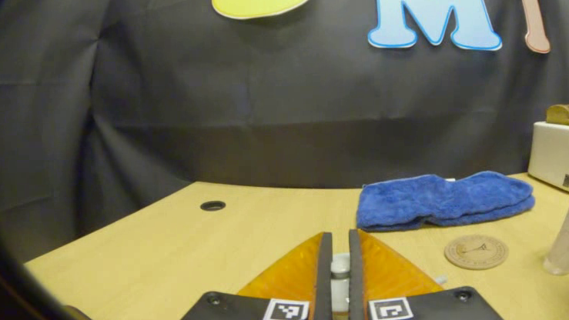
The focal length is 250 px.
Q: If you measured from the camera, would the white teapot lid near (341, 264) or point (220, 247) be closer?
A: the white teapot lid near (341, 264)
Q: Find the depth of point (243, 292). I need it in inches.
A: around 3 inches
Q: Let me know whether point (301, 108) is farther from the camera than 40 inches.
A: nope
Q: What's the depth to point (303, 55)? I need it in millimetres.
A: around 531 millimetres
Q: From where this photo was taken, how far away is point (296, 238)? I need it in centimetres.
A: around 39 centimetres
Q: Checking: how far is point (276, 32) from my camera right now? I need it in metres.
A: around 0.53 metres
